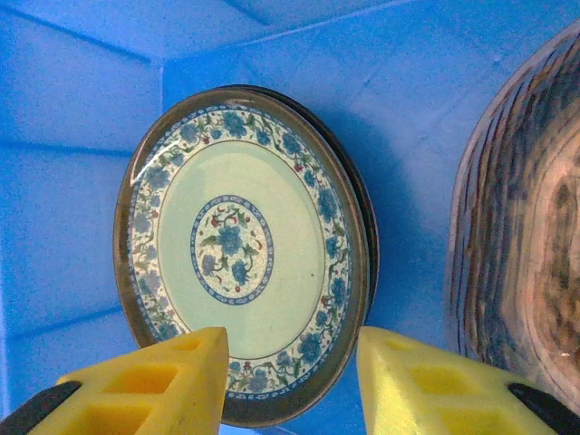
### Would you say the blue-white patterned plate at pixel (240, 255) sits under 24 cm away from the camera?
Yep.

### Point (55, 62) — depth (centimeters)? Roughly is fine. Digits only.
17

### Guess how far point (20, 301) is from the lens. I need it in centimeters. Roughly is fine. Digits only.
17

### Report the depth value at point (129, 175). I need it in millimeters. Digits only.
189

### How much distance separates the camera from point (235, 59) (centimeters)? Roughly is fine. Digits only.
19

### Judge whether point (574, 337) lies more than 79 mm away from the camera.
Yep.

